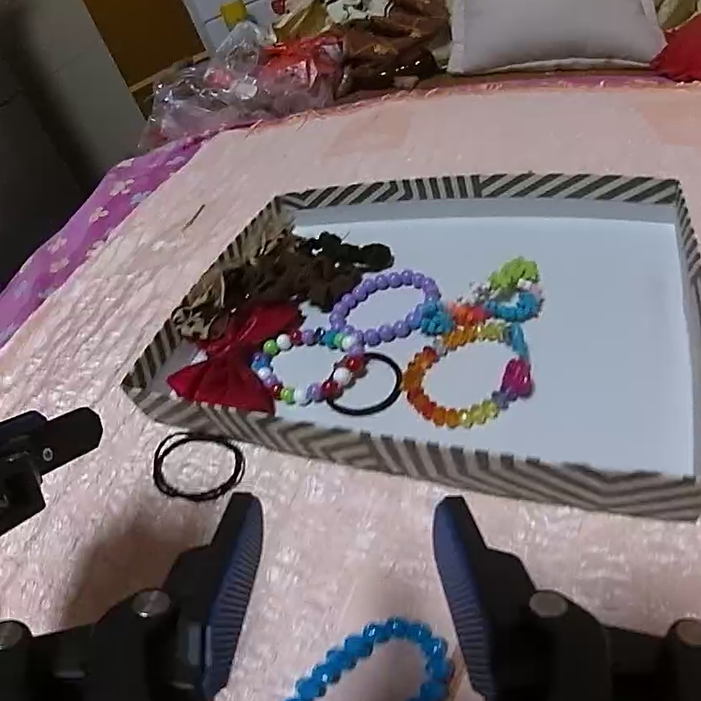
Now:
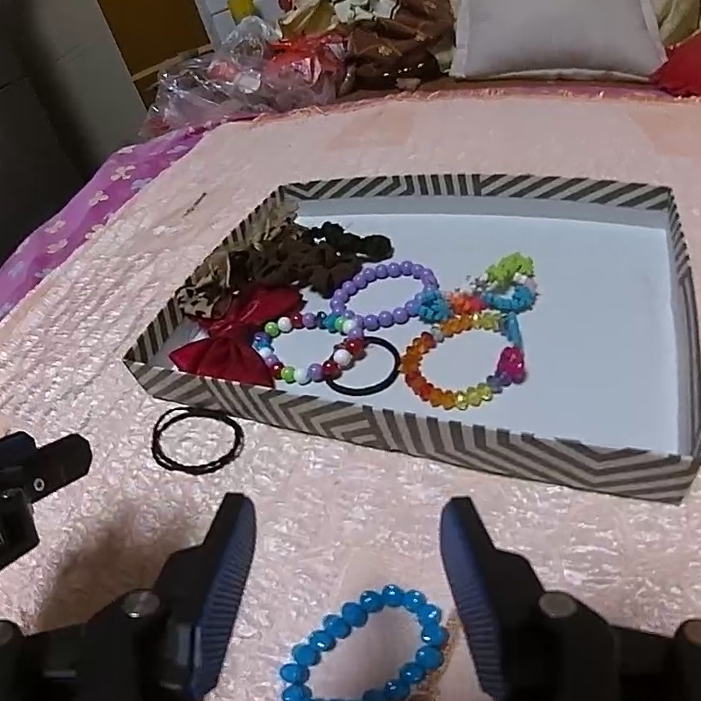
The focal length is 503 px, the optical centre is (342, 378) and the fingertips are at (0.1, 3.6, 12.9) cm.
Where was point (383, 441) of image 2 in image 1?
[385, 465]
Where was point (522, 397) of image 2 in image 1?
[529, 418]
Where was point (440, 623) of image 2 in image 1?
[445, 656]
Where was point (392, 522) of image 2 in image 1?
[395, 550]
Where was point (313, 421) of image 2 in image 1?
[313, 445]
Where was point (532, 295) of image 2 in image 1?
[537, 302]
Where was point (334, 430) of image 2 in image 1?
[334, 454]
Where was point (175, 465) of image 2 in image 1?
[177, 492]
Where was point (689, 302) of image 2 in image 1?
out of view
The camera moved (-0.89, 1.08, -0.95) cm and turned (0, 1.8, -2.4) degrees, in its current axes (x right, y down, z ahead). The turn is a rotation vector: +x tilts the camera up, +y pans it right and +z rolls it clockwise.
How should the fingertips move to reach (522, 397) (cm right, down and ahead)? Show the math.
In image 1: (529, 418)
Lens distortion: too large to triangulate
Depth ≈ 24.4 cm
Right of the camera ≈ 9.2 cm
Down from the camera ≈ 1.0 cm
From the fingertips = (right, down, depth) - fingertips = (9.2, 1.0, 24.4) - (0.1, 3.6, 12.9) = (9.1, -2.6, 11.5) cm
Is that point where the fingertips would close? no
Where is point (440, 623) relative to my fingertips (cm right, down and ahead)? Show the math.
In image 1: (445, 656)
Lens distortion: too large to triangulate
Depth ≈ 18.1 cm
Right of the camera ≈ 3.9 cm
Down from the camera ≈ 9.8 cm
From the fingertips = (right, down, depth) - fingertips = (3.9, 9.8, 18.1) - (0.1, 3.6, 12.9) = (3.8, 6.2, 5.2) cm
Is that point where the fingertips would close? no
